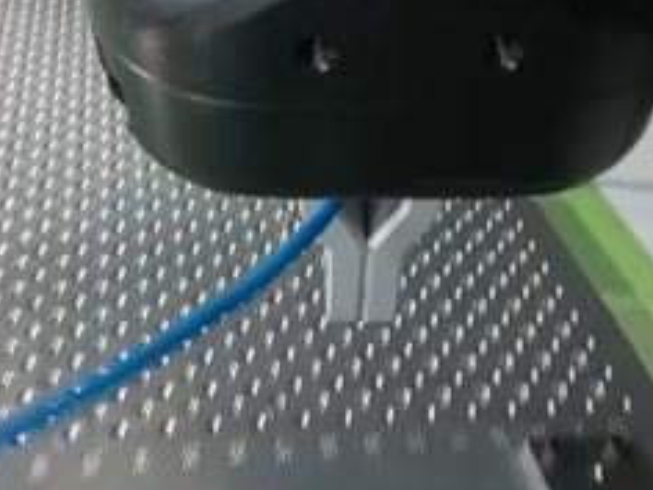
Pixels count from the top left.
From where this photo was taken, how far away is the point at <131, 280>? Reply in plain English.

Looking through the camera, the point at <131, 280> is about 16.9 inches away.

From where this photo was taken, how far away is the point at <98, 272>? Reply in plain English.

Looking through the camera, the point at <98, 272> is about 16.9 inches away.

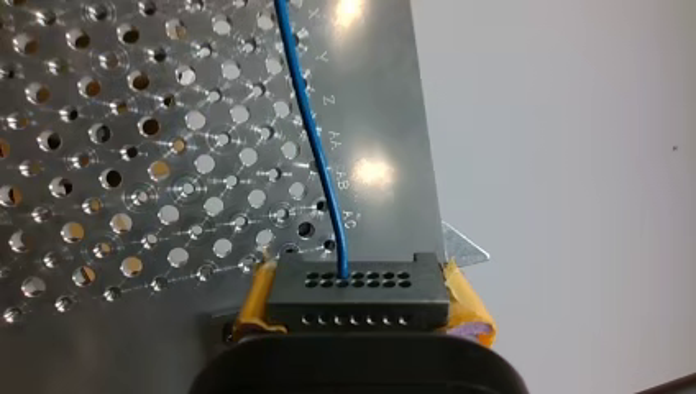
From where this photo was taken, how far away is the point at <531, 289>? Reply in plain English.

Looking through the camera, the point at <531, 289> is about 12.5 inches away.

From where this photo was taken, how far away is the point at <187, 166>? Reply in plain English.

Looking through the camera, the point at <187, 166> is about 8.9 inches away.

